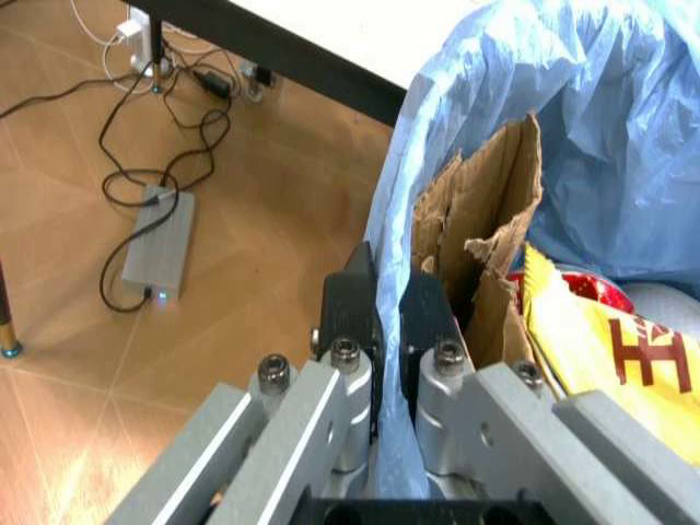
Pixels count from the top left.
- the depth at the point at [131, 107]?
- The point at [131, 107] sits about 1185 millimetres away.
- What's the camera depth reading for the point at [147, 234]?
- Roughly 976 millimetres from the viewpoint.
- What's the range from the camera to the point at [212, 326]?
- It's 968 millimetres away.
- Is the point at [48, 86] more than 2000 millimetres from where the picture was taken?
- no
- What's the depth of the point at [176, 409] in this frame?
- I'd say 855 millimetres.
